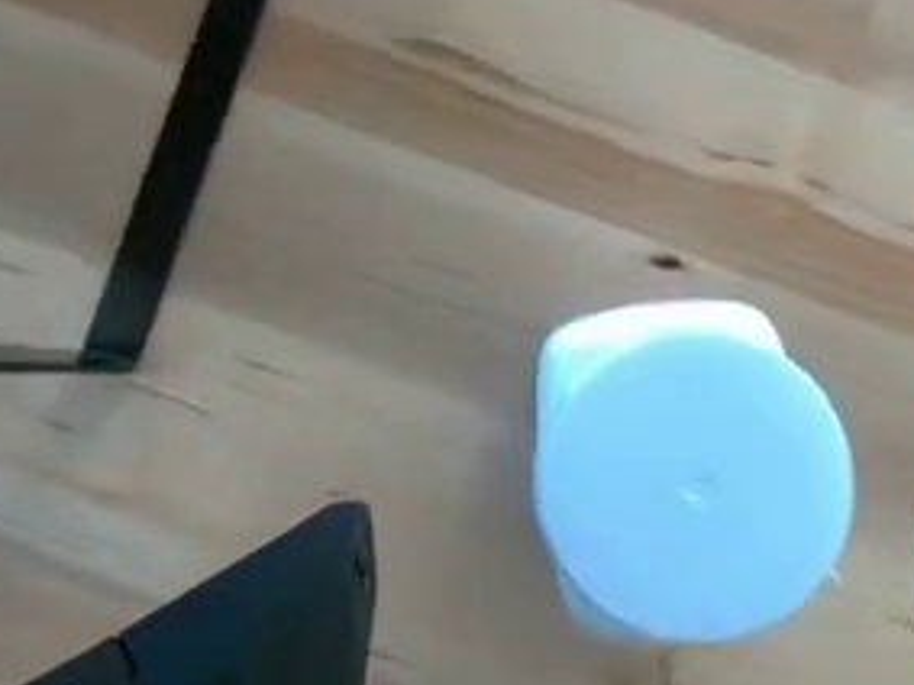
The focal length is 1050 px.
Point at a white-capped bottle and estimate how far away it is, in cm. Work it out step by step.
Pixel: (692, 479)
Endpoints: (531, 473), (854, 473)
Span in pixels = 854 - 531 = 323 px
Actual span ≈ 3.9 cm
Distance = focal length · actual span / span in pixels = 1050 · 3.9 / 323 = 12.7 cm
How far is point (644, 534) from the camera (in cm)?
12.6
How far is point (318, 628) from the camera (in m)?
0.086
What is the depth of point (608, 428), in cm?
12.5
